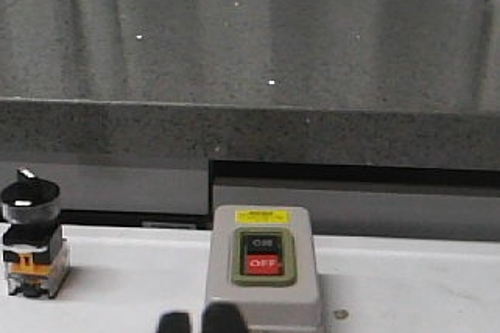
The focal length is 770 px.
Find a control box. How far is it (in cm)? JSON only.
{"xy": [262, 260], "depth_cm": 40.3}
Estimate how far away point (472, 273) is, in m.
0.485
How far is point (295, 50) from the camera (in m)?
0.612
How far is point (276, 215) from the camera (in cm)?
44.7
